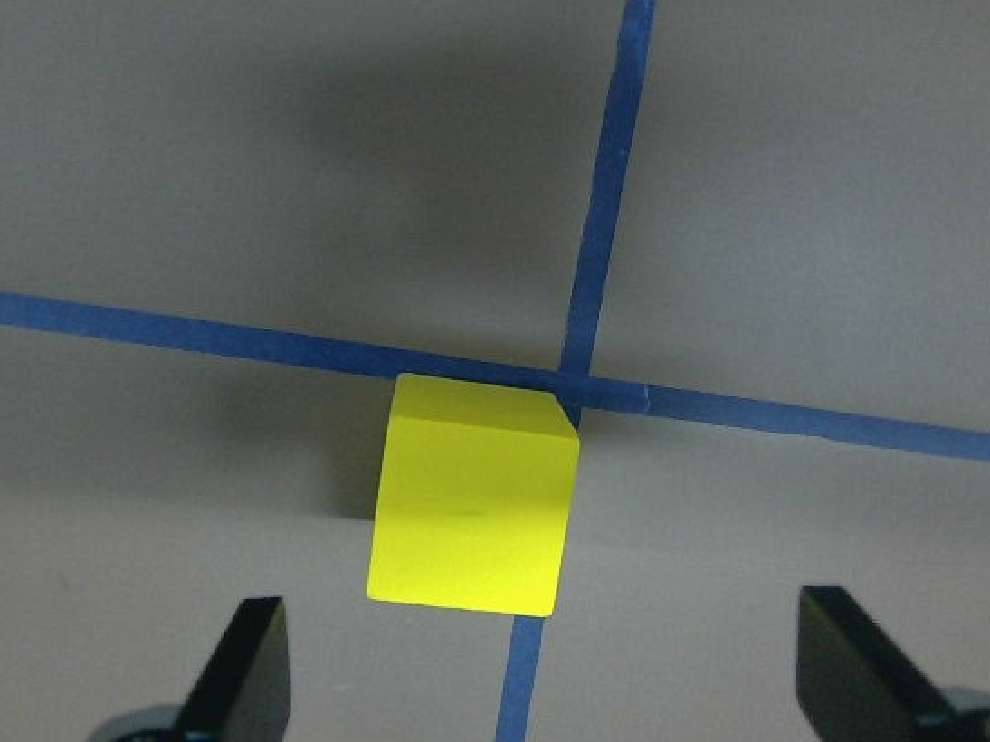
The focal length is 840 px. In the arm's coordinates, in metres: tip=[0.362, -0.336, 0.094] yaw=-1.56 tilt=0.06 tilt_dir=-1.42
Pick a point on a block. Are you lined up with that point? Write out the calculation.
Block: pixel (480, 460)
Going straight down, the gripper lands at: (509, 511)
Error right in the picture ~ -0.007 m
Error up in the picture ~ 0.013 m
Picture right, in the arm's axes = (cos(yaw), sin(yaw)) = (cos(-1.56), sin(-1.56)) = (0.011, -1.000)
Picture up, in the arm's axes = (-sin(yaw), cos(yaw)) = (1.000, 0.011)
Move = error right * picture right + error up * picture up = -0.007 * (0.011, -1.000) + 0.013 * (1.000, 0.011) = (0.013, 0.007) m
Target = tip + move = (0.362, -0.336) + (0.013, 0.007) = (0.375, -0.329) m
Length of the move = sqrt(0.013**2 + 0.007**2) = 0.015 m
Lined up (within 0.02 m)? 0.015 < 0.02, so yes
